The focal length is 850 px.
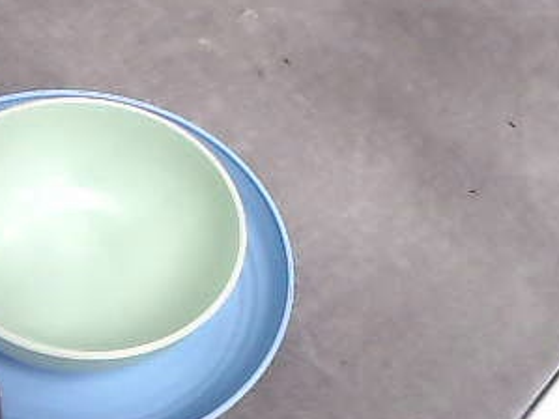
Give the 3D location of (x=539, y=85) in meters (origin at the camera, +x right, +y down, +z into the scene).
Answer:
(0.195, -0.093, 0.627)

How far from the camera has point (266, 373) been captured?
422 millimetres

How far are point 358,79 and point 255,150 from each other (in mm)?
107

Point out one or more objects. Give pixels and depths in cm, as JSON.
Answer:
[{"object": "bowl", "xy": [81, 219], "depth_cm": 43.8}, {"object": "plate", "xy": [245, 339], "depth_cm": 41.6}]

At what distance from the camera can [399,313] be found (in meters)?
0.464

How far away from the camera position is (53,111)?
42.6cm

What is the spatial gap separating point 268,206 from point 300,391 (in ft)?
0.338

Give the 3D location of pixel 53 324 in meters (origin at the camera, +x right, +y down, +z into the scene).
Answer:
(-0.104, 0.053, 0.400)

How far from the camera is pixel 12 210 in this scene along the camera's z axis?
42.9 cm

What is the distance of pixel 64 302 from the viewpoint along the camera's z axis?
1.344 ft

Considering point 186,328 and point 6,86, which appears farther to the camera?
point 6,86

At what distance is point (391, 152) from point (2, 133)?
0.238 metres

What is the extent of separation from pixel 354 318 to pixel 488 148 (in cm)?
18.2

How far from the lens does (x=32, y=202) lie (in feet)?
1.443

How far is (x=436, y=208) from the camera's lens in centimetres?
51.9

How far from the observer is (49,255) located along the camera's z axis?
1.384ft

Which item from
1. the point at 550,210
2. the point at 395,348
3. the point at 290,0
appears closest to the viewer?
the point at 395,348

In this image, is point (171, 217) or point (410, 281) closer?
point (171, 217)
